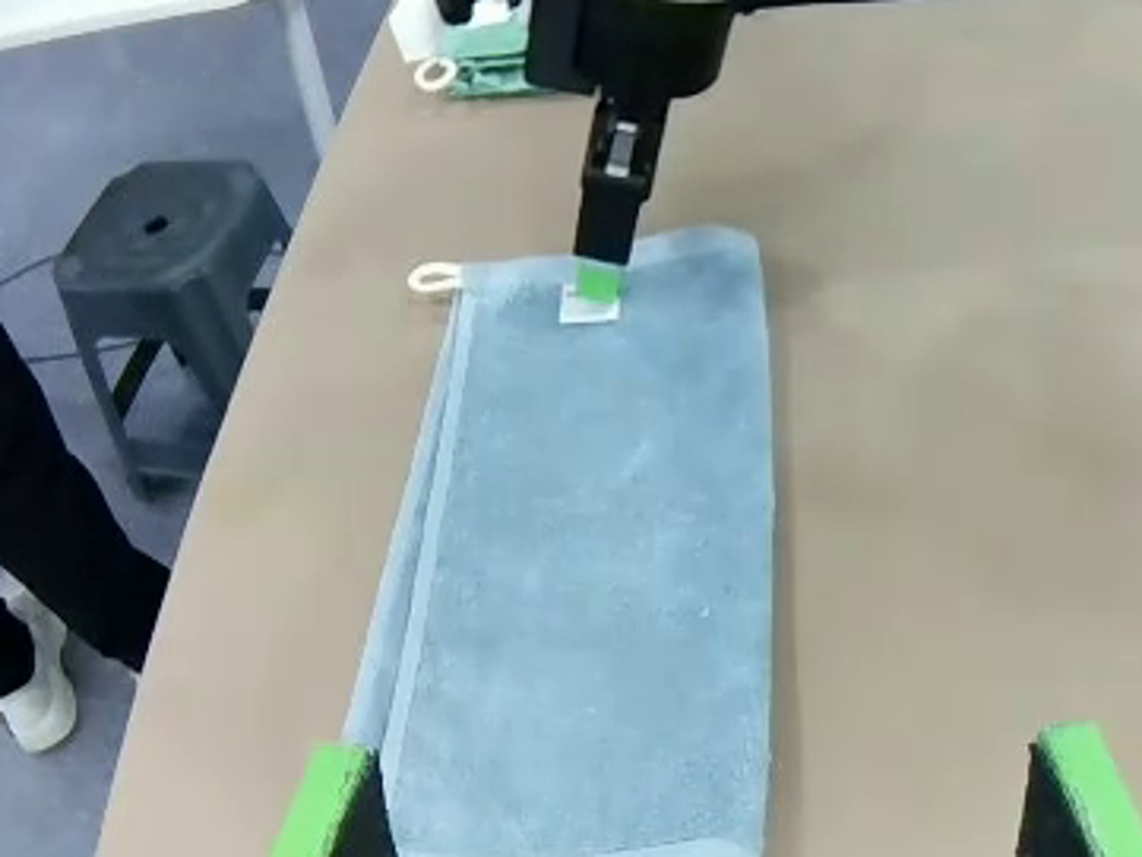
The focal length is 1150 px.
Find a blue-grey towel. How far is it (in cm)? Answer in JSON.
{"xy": [564, 684], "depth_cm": 46.7}
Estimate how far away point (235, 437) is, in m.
0.557
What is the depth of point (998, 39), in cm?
77.3
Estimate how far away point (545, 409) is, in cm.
55.9
